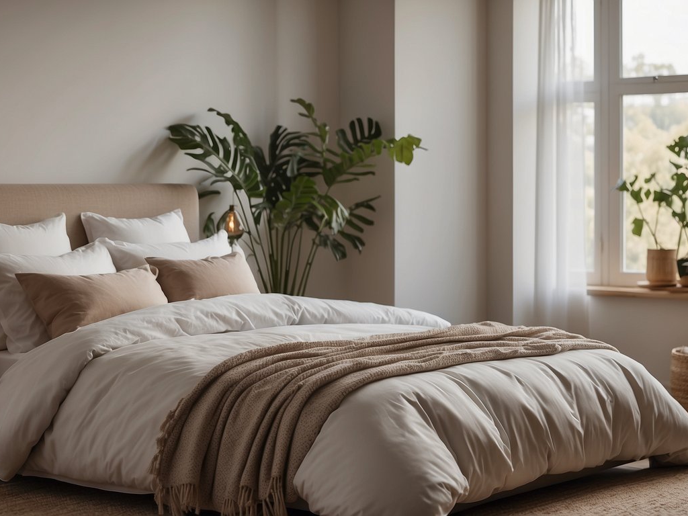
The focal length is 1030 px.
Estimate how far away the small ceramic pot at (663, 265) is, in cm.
637.1
